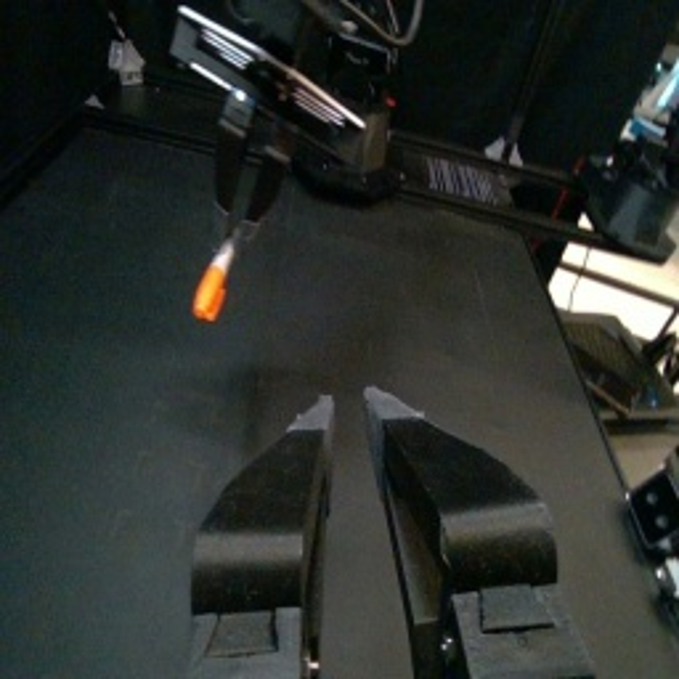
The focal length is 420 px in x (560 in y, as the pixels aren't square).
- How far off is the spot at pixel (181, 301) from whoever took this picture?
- 47.5 cm
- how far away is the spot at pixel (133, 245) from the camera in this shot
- 51.5 cm
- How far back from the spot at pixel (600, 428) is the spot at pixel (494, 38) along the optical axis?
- 27.2 cm
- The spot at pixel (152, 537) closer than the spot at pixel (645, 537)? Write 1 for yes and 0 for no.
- 1
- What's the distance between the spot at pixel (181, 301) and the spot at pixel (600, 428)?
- 50.3 cm
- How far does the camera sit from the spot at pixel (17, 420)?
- 35.4 cm
